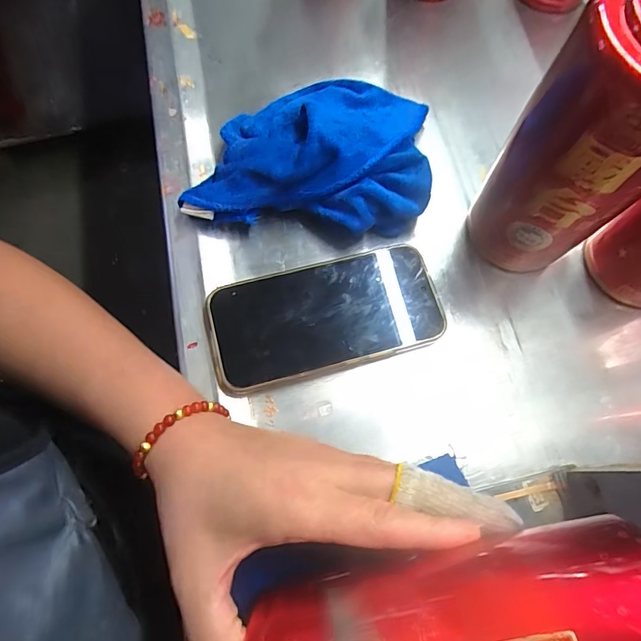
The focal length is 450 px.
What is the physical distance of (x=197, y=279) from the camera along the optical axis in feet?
1.070

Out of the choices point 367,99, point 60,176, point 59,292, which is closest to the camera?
point 59,292

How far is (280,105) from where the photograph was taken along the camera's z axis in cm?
35.0

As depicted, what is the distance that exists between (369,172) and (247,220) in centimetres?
9.5

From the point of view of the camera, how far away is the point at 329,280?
0.318 metres

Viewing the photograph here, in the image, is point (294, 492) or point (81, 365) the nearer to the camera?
point (294, 492)

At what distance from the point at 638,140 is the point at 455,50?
265 millimetres

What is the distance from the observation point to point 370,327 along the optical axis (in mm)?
310

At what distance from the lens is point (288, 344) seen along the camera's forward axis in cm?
30.3

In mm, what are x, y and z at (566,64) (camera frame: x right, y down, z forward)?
(121, -126, 219)

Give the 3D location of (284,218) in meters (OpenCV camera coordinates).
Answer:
(-0.028, -0.079, 0.343)

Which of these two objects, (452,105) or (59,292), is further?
(452,105)

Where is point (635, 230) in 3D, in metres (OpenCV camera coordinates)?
(0.201, -0.057, 0.285)

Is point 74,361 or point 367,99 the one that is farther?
point 367,99

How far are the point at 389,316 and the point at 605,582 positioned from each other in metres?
0.185

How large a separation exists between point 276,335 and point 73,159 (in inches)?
43.59

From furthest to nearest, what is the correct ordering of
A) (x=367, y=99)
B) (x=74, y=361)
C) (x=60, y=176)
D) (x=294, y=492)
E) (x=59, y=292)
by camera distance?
(x=60, y=176)
(x=367, y=99)
(x=59, y=292)
(x=74, y=361)
(x=294, y=492)

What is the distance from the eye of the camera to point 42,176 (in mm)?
1183

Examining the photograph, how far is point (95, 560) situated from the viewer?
224 mm

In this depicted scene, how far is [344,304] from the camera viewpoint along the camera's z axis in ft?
1.028

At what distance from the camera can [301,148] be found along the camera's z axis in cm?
30.4

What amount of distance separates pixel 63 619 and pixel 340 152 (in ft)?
0.977

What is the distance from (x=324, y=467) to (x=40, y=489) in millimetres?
139
